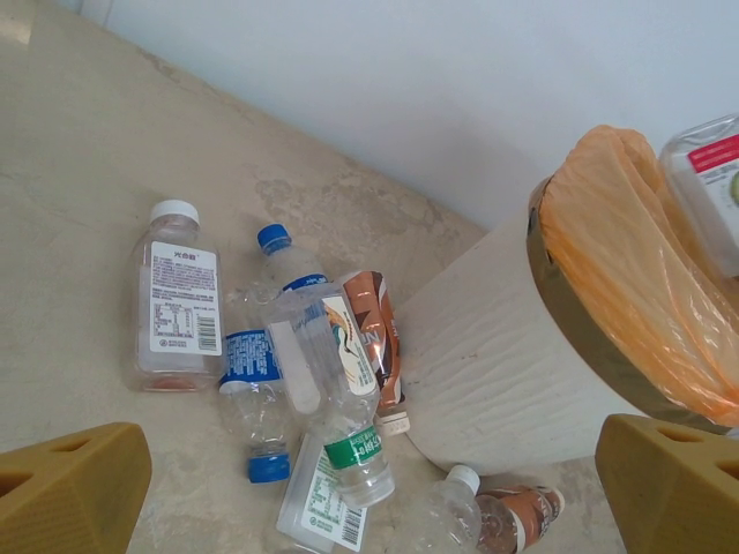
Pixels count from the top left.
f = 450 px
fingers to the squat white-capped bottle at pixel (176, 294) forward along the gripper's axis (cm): 22.9
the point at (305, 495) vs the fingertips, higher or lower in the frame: lower
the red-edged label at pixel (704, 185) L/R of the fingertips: right
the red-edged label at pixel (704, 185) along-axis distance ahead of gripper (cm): 24.3
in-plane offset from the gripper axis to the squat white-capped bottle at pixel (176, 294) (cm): left by 14.6, down by 9.2
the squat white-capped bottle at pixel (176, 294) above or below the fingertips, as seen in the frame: above
